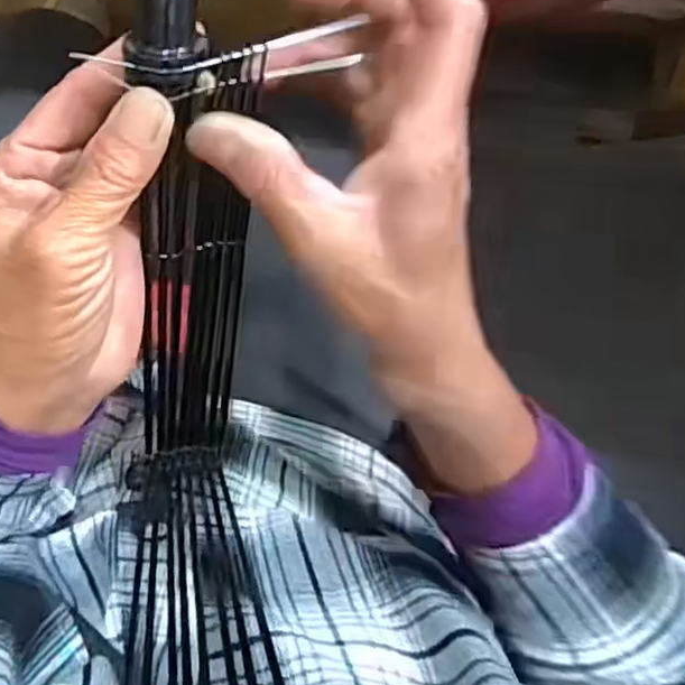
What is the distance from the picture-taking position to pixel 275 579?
0.31 metres

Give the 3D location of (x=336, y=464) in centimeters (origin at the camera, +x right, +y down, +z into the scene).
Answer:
(-1.1, 6.5, 46.7)

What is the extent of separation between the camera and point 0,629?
210 millimetres

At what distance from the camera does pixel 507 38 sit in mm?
1210

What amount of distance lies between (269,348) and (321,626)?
0.639 ft

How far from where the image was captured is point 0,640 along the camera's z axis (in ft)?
0.68

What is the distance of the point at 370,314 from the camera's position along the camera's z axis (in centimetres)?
23.5

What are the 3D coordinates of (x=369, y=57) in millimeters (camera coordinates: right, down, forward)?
(9, -97, 245)

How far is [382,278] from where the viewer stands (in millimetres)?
228

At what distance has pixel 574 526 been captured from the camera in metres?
0.31

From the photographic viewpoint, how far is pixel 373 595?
0.30m

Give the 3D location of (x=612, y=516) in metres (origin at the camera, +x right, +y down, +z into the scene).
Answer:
(0.091, 0.057, 0.328)

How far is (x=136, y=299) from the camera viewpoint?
0.802 ft

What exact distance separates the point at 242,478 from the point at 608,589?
0.16 m
